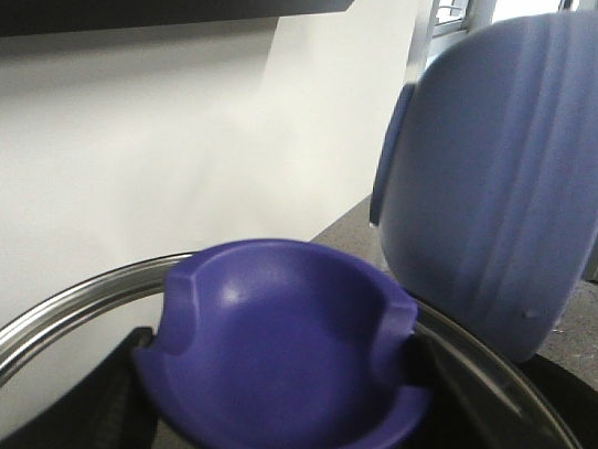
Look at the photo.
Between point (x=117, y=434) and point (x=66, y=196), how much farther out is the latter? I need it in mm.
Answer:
Depth difference is 248 mm.
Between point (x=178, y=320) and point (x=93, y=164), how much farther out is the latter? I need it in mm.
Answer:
Depth difference is 233 mm.
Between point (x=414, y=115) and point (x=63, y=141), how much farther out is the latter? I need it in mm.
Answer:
Depth difference is 86 mm.
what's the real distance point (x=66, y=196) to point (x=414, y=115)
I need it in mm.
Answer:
Straight line: 220 mm.
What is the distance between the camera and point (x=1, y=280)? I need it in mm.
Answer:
Looks like 314 mm.
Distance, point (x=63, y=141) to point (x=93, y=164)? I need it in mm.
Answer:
Roughly 28 mm in a straight line.
